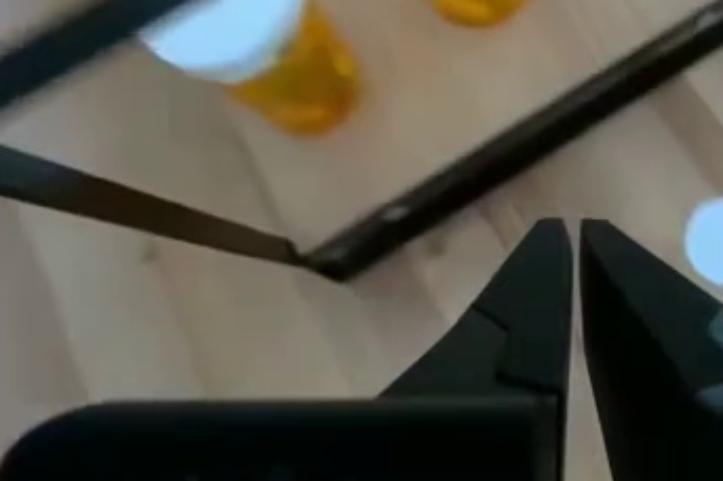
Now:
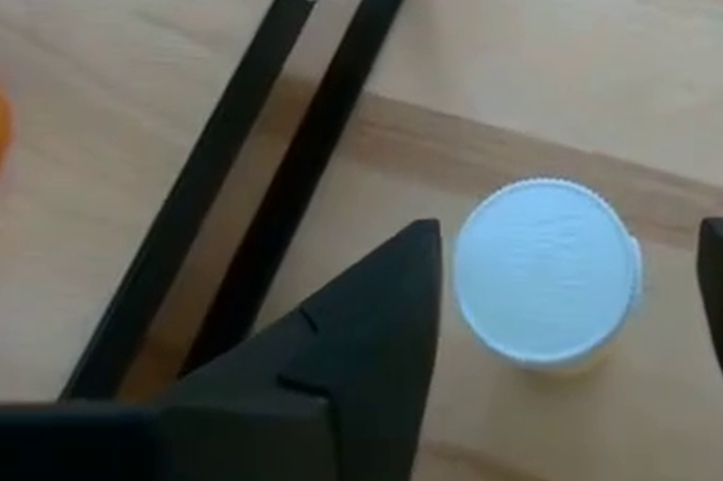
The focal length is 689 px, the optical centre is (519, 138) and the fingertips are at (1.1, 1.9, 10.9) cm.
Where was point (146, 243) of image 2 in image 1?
[556, 97]
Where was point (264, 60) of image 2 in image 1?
[656, 43]
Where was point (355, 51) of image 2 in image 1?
[691, 50]
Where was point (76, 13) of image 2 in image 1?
out of view
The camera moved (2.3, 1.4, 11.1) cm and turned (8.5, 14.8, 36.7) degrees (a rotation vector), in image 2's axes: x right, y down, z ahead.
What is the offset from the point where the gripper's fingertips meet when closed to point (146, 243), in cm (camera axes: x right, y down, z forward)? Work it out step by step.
Match in image 1: (556, 97)
Lens distortion: small
Without the rotation = (556, 97) rotated by (-8.5, -14.8, -36.7) degrees = (387, 235)
Parallax in x = 387 − 146 = 241 px
Pixels from centre = 387 − 519 = -132 px
Depth = (focal length × move right − pixels from centre × move ahead) / parallax = (689 × 2.3 − (-132) × 11.1) / 241 = (1584.7 − (-1465.2)) / 241 = 3049.9 / 241 = 12.7 cm
Right of the camera = (x − centre x) × depth / focal length = (146 − 519) × 12.7 / 689 = -6.9 cm
Down from the camera = (y − centre y) × depth / focal length = (243 − 138) × 12.7 / 689 = 1.9 cm
Offset = (right, down, depth) − fingertips = (-6.9, 1.9, 12.7) − (1.1, 1.9, 10.9) = (-8.0, 0.0, 1.8) cm
Would closing now pinch that exact spot? no
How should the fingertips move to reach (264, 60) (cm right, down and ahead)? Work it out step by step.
Match in image 1: (656, 43)
Lens distortion: small
Without the rotation = (656, 43) rotated by (-8.5, -14.8, -36.7) degrees = (437, 133)
Parallax in x = 437 − 264 = 173 px
Pixels from centre = 437 − 519 = -82 px
Depth = (focal length × move right − pixels from centre × move ahead) / parallax = (689 × 2.3 − (-82) × 11.1) / 173 = (1584.7 − (-910.2)) / 173 = 2494.9 / 173 = 14.4 cm
Right of the camera = (x − centre x) × depth / focal length = (264 − 519) × 14.4 / 689 = -5.3 cm
Down from the camera = (y − centre y) × depth / focal length = (60 − 138) × 14.4 / 689 = -1.6 cm
Offset = (right, down, depth) − fingertips = (-5.3, -1.6, 14.4) − (1.1, 1.9, 10.9) = (-6.4, -3.5, 3.5) cm
Would closing now pinch that exact spot? no
